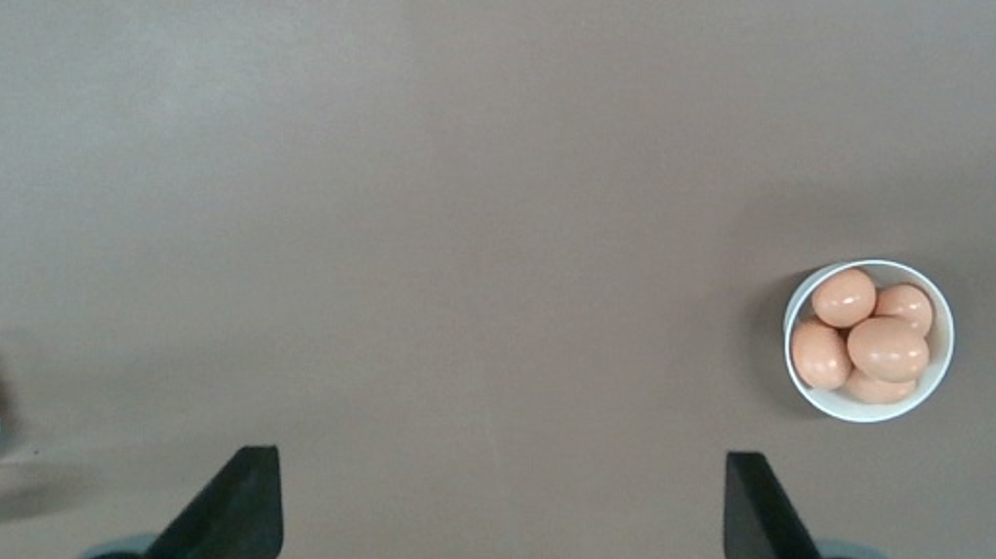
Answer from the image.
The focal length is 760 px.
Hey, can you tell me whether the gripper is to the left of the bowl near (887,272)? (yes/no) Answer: Yes.
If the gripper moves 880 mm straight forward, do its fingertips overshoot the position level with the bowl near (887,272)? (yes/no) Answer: Yes.
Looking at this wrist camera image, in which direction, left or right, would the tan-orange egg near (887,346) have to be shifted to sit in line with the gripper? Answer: Left.
